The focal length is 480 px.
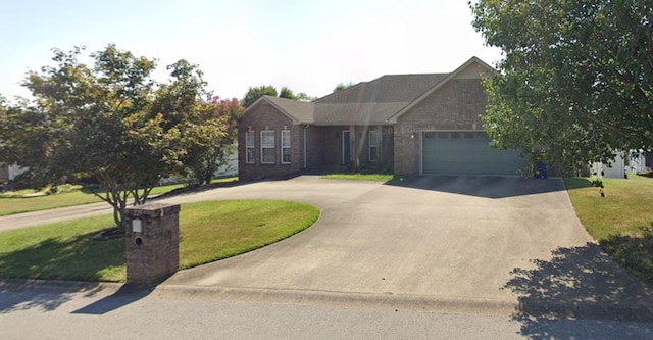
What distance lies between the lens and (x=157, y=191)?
1033 inches

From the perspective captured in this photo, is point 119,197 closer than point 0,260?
No

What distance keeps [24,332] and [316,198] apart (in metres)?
10.6

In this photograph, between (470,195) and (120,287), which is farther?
(470,195)

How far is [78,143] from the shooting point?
10031mm

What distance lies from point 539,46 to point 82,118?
9413mm

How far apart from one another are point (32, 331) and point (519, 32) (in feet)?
28.9

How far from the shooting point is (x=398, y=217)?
12.6 metres

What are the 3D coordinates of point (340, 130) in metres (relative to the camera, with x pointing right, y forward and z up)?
(0.82, 28.58, 2.37)

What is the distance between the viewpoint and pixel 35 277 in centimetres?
906

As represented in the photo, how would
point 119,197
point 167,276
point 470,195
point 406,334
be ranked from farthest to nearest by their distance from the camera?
point 470,195, point 119,197, point 167,276, point 406,334

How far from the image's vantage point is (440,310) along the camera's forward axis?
6531 mm

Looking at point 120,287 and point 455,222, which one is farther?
point 455,222

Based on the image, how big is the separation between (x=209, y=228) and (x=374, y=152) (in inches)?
635

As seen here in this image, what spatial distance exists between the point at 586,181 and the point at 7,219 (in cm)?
2226

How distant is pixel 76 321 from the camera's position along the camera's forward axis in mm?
6648

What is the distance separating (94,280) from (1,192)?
24016 millimetres

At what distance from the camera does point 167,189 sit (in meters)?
27.4

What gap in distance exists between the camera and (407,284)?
24.7ft

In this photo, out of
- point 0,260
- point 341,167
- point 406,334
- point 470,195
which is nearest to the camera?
point 406,334

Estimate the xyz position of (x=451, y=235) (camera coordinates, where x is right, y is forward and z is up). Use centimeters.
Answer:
(276, 1062, -144)

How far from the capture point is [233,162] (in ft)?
121

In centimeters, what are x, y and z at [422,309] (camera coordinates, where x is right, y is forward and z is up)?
(132, 657, -191)
